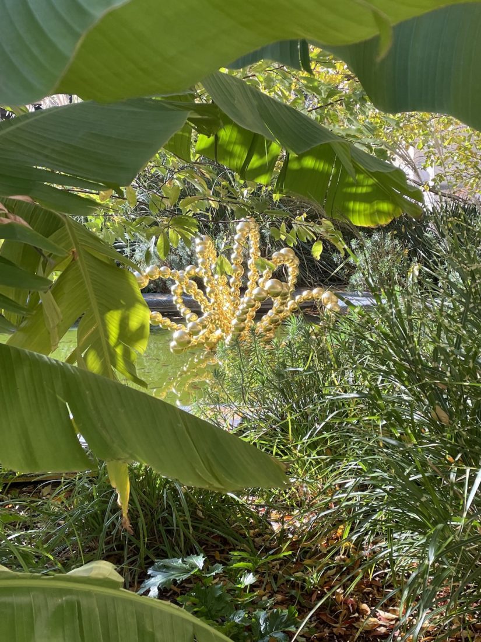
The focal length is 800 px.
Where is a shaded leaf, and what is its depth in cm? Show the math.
Position in the image: (171, 572)
Opposite edges: (139, 590), (204, 556)
Size in pixels = √((204 - 139)² + (590 - 556)²) = 73 px
Real size ≈ 29.2 cm
Depth = focal length · real size / size in pixels = 800 · 29.2 / 73 = 320.0 cm
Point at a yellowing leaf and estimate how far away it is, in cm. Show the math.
Position in the image: (121, 488)
Opposite edges: (116, 461), (129, 532)
Size in pixels = √((129 - 116)² + (532 - 461)²) = 72 px
Real size ≈ 25.2 cm
Depth = focal length · real size / size in pixels = 800 · 25.2 / 72 = 280.0 cm
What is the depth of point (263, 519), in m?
3.79
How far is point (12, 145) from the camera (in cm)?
197.9
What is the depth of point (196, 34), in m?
1.42
